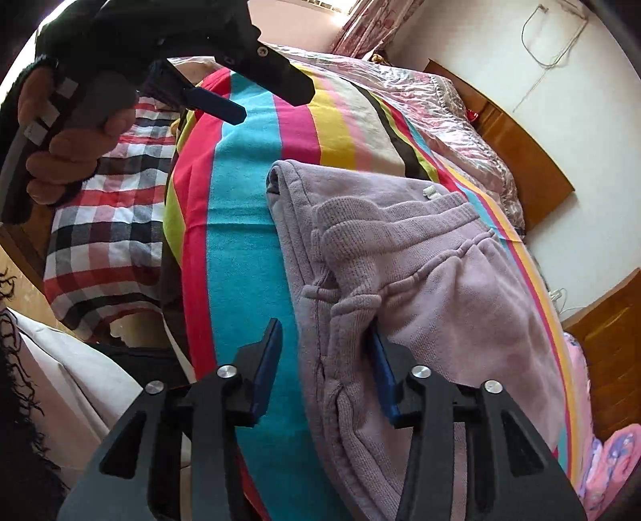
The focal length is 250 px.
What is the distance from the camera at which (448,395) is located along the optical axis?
60 millimetres

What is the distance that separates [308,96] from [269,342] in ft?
0.38

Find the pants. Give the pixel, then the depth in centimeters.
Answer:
(421, 257), 13.8 centimeters

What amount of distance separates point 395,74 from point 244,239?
5.725 ft

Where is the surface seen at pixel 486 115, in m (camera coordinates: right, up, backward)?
(1.123, 1.037, -1.196)

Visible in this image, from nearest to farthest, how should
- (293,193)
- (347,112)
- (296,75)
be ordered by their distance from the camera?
(296,75)
(293,193)
(347,112)

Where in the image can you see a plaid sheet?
(104, 225)

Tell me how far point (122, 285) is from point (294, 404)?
372 mm

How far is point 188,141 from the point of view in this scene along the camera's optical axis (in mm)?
235

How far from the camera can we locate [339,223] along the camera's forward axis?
12.8 centimetres

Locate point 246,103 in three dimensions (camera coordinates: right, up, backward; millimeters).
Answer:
(-102, 215, -267)

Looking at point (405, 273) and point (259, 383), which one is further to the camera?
point (405, 273)

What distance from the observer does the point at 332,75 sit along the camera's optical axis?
15.69 inches

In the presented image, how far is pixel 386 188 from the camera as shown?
20.2 centimetres

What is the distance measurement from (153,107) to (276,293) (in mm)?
656

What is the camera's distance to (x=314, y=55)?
1045 millimetres

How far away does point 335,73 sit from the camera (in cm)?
104.7

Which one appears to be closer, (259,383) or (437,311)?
(259,383)

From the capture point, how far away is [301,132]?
0.25 meters
